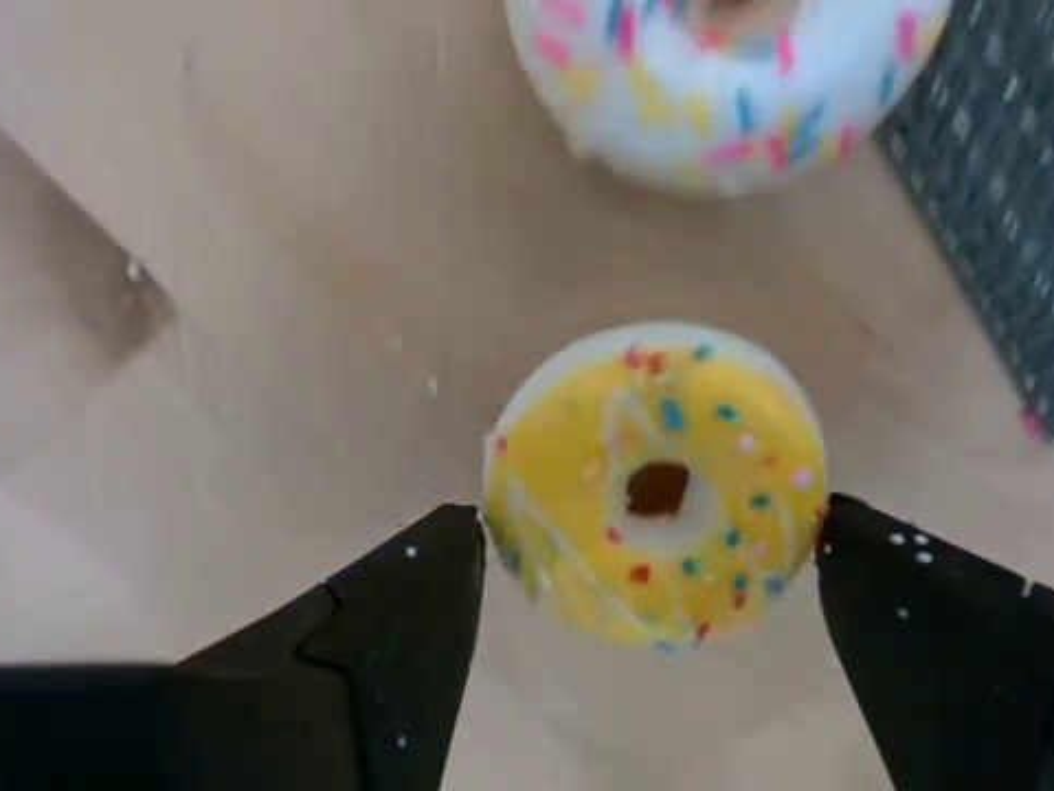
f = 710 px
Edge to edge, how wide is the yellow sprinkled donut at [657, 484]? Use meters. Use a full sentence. Width-wise, the yellow sprinkled donut at [657, 484] comes in at 0.046 m.
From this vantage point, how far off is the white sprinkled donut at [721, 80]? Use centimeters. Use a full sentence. The distance from the camera to the white sprinkled donut at [721, 80] is 7.4 cm.
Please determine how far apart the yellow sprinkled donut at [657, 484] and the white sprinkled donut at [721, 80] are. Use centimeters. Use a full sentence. From the yellow sprinkled donut at [657, 484] to the white sprinkled donut at [721, 80] it is 5.0 cm.
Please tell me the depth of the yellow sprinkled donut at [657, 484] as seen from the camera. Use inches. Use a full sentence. The yellow sprinkled donut at [657, 484] lies at roughly 3.8 in from the camera.
